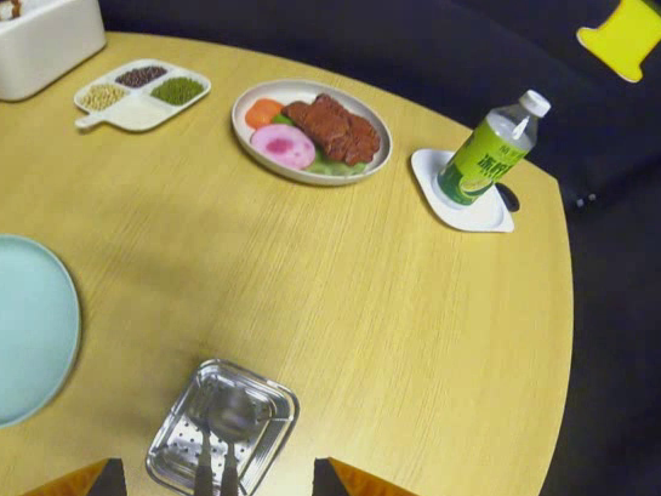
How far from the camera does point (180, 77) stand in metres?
0.489

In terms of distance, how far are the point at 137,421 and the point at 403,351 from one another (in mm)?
257

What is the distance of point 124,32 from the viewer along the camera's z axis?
24.49 inches

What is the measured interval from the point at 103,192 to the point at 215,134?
0.523 ft

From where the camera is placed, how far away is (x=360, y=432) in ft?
1.052

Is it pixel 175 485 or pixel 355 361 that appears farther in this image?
pixel 355 361

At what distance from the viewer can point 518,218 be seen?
0.520 meters

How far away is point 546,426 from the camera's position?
0.381m

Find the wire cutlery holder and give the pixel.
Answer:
(222,428)

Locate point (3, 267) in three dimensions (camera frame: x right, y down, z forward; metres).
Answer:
(-0.309, 0.007, 0.288)

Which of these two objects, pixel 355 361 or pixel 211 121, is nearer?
pixel 355 361

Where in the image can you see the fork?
(201, 494)

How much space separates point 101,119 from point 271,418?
0.437 meters

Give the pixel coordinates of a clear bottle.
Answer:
(494, 152)

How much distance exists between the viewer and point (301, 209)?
1.396 feet

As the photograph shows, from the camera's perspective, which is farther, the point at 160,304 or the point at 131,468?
the point at 160,304

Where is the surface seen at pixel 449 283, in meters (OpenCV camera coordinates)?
(0.134, 0.039, 0.431)

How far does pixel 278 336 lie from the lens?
0.345 meters

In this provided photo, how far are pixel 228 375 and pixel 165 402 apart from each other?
0.061m

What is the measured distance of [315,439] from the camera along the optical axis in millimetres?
306

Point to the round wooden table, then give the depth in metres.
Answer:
[290, 313], 0.360 metres

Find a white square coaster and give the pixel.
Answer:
(473,218)
